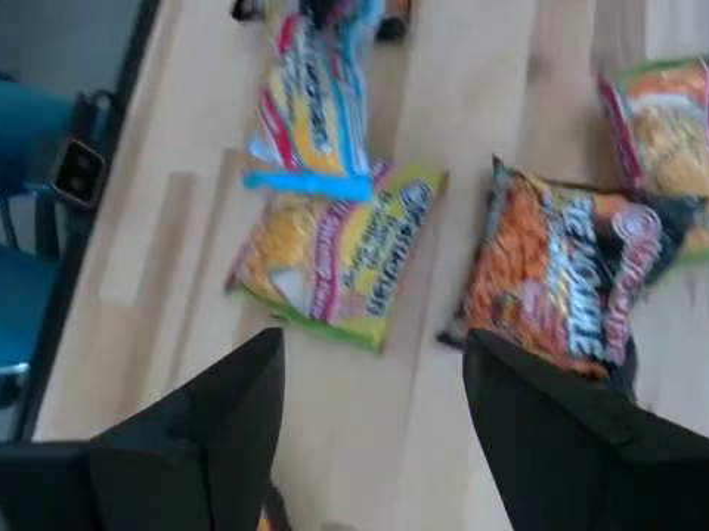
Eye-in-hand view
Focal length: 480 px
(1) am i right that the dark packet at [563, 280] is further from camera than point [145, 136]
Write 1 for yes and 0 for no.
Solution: 0
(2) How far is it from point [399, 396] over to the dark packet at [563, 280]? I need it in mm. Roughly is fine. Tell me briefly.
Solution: Straight-line distance, point [399, 396] to the dark packet at [563, 280]: 128 millimeters.
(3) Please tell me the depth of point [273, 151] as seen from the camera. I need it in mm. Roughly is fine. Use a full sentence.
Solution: Point [273, 151] appears at a camera distance of 292 millimeters.
